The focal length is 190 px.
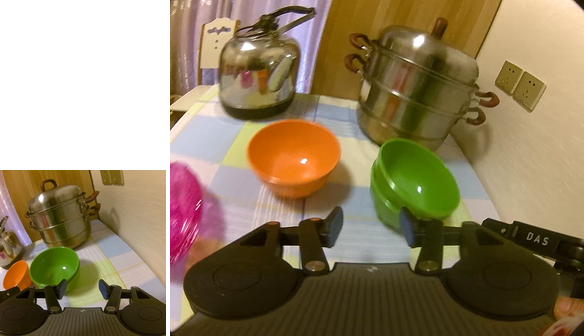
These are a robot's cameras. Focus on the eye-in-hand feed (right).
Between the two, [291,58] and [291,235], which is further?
[291,58]

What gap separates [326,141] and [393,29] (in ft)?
0.91

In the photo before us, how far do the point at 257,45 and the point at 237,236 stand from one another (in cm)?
37.0

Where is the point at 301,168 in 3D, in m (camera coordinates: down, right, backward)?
(0.008, -0.127, -0.329)

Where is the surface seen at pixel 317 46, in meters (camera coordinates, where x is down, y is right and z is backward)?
(-0.346, -0.161, -0.479)

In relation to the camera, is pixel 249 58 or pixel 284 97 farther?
pixel 284 97

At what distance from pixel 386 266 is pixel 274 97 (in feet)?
1.45

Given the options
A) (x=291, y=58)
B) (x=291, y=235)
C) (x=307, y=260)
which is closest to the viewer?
(x=307, y=260)

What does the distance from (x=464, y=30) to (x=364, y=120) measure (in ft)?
1.52

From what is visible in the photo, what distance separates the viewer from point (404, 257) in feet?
0.91

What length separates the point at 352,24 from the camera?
0.43 metres

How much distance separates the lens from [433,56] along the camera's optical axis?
1.021ft

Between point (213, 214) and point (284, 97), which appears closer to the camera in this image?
point (213, 214)

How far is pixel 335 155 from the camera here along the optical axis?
0.962ft

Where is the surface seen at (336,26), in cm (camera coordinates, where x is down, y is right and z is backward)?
(-38.4, -9.9, -43.3)

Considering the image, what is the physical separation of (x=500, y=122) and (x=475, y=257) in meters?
0.53

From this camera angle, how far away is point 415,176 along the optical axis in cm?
35.1

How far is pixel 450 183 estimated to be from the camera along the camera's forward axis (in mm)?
315

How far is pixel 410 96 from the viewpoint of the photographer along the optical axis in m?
0.36

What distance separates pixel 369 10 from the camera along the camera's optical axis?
411 mm

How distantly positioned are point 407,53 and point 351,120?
24.9 cm

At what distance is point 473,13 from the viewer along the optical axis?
0.41 m

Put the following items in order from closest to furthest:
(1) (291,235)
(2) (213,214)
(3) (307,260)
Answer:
(3) (307,260)
(1) (291,235)
(2) (213,214)
